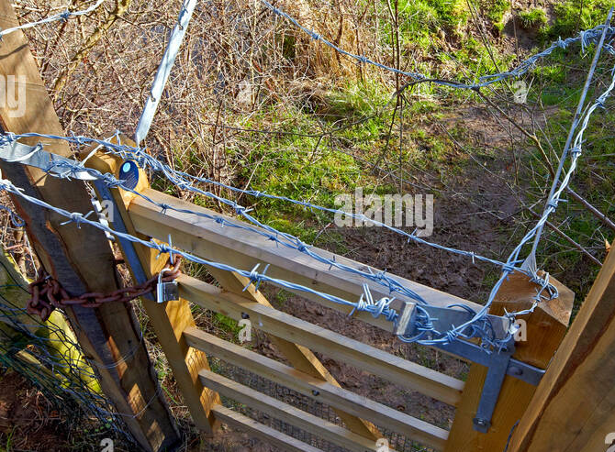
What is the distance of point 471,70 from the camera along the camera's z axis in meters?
5.79

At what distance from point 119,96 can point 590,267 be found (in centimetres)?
333

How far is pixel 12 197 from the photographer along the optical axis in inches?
88.6

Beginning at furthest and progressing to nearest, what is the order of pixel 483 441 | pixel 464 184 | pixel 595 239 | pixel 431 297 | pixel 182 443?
pixel 464 184, pixel 595 239, pixel 182 443, pixel 483 441, pixel 431 297

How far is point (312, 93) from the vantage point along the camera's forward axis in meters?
5.45

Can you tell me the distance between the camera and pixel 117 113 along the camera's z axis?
14.8ft

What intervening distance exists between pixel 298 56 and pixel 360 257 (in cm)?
206

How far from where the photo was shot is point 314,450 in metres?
2.88

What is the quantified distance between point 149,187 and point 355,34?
365 cm

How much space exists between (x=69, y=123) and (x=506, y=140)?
323cm

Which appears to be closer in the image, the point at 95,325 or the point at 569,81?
the point at 95,325

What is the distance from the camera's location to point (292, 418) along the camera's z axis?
9.28 feet

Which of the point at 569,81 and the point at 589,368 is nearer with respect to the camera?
the point at 589,368

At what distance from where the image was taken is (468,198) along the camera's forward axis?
184 inches

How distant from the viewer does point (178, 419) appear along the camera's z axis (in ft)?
11.3

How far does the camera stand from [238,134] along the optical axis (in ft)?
16.5

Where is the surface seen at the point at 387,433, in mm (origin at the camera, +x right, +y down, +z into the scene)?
(431, 1103, 3298)

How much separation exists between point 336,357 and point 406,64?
13.4 feet

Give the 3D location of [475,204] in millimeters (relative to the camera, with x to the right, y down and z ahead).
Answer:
(1257, -157, 4636)

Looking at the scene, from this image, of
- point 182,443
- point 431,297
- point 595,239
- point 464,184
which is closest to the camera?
point 431,297

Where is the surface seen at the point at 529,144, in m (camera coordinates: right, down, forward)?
(1.77, -0.65, 4.91)

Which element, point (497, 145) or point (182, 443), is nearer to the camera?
point (182, 443)

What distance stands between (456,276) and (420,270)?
25cm
